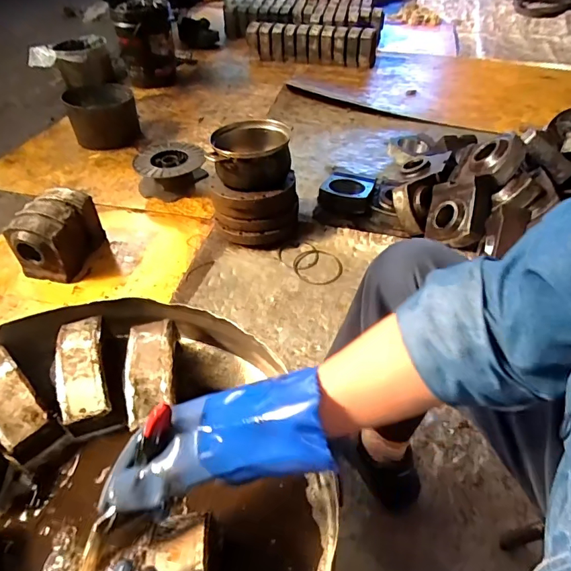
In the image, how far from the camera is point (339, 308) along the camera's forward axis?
41.09 inches

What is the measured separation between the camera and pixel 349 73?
5.221ft

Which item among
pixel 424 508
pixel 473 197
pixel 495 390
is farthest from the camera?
pixel 473 197

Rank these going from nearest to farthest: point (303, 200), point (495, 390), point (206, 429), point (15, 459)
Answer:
point (495, 390)
point (206, 429)
point (15, 459)
point (303, 200)

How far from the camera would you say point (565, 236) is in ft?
0.822

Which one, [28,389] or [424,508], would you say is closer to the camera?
[28,389]

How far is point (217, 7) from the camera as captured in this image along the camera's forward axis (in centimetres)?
213.5

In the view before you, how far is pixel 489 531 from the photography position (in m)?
0.751

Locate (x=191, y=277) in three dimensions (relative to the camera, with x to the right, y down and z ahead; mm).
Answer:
(-238, -22, 1135)

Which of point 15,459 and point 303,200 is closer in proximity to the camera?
point 15,459

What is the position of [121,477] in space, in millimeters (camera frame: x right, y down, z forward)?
(-142, 166, 389)

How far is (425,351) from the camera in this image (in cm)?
33.4

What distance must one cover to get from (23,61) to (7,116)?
0.249m

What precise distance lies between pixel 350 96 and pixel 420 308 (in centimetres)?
135.4

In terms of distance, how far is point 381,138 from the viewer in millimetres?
1415

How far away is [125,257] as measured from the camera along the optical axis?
4.001ft

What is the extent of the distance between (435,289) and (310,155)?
3.722ft

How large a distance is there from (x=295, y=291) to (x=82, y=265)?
58.5cm

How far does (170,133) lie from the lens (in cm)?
158.2

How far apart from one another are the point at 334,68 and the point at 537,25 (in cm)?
105.7

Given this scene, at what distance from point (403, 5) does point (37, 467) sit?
2049 mm

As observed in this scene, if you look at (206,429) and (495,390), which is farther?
(206,429)

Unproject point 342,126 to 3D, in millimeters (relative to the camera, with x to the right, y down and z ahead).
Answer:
(185, -519, 1452)
